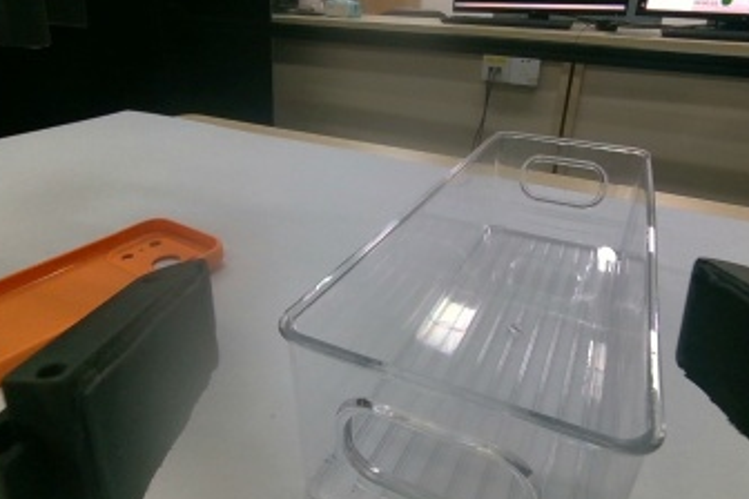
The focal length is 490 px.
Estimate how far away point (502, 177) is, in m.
0.346
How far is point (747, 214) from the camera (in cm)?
46.6
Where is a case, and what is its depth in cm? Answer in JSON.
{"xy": [41, 299], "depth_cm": 26.6}
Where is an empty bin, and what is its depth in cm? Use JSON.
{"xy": [489, 310], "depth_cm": 26.8}
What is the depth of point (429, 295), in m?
0.257
